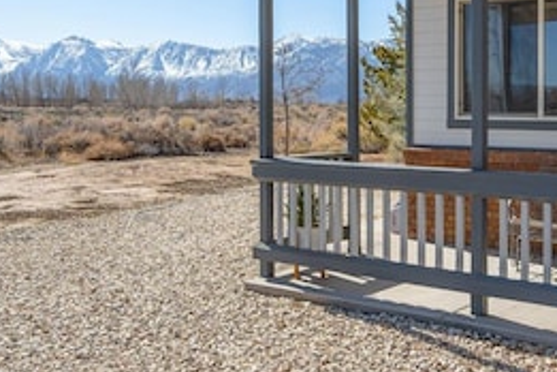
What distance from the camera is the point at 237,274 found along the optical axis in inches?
278

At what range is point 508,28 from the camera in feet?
22.5

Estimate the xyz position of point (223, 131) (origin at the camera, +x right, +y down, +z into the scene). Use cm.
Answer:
(-177, -191, 2480)

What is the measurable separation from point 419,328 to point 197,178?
1117 cm

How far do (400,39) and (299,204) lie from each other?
911 cm

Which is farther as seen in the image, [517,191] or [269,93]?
[269,93]

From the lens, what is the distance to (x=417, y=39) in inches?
296

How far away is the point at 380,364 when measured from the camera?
4.47m

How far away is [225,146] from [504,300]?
18360 mm

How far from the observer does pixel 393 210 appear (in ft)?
29.7

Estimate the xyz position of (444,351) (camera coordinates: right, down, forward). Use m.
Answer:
(1.11, 1.09, 4.62)

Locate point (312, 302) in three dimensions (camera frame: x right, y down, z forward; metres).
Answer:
(0.31, 0.95, 6.00)

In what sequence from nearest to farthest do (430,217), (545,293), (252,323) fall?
(545,293), (252,323), (430,217)

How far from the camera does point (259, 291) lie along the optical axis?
637cm

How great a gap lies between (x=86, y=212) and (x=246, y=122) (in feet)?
59.9

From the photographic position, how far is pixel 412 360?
4511mm

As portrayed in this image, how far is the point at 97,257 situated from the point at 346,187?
3546mm

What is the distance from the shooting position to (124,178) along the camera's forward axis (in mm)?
16343

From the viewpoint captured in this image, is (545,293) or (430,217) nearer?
(545,293)

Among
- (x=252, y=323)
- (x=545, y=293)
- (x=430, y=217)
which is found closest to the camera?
(x=545, y=293)

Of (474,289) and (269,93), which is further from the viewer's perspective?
(269,93)

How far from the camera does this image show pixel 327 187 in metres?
6.01

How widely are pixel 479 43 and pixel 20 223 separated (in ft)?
26.6
